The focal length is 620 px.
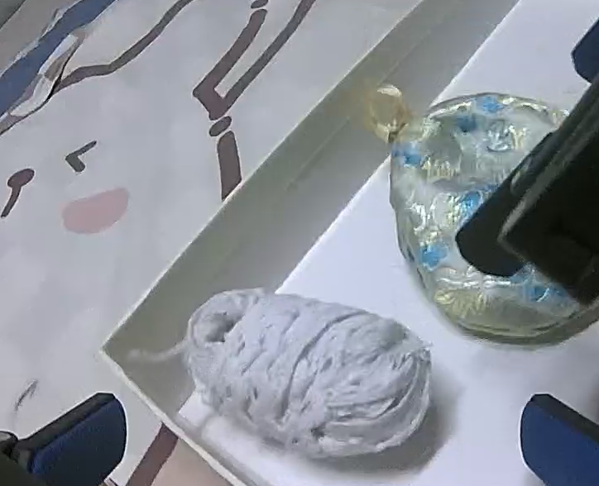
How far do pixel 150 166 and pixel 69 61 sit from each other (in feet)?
0.527

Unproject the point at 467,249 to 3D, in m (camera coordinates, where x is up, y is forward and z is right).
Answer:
(-0.001, 0.149, 0.042)

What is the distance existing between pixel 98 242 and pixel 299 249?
4.43 inches

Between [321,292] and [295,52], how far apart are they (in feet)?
0.559

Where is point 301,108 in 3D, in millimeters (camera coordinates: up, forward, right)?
(69, 311, 1)

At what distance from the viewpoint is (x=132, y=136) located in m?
0.340

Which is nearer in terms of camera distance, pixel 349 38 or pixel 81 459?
pixel 81 459

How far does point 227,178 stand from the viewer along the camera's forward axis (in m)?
0.294

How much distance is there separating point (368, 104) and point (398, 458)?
0.141m

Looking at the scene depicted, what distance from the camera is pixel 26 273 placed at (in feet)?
0.966

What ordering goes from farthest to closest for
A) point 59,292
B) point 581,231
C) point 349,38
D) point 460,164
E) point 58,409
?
point 349,38 → point 59,292 → point 58,409 → point 460,164 → point 581,231

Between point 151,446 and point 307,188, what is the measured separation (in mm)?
114

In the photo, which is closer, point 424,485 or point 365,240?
point 424,485

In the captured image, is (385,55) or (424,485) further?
(385,55)

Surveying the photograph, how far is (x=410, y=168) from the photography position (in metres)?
0.213

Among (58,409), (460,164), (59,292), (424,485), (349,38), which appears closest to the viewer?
(424,485)

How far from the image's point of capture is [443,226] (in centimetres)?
20.1

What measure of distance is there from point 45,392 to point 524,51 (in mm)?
281

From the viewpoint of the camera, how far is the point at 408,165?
0.702 feet

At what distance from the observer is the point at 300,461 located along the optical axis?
19.3cm

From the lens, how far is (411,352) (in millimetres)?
170

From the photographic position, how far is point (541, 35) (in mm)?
296

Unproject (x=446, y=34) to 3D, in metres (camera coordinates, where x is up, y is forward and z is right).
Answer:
(0.101, 0.279, 0.070)
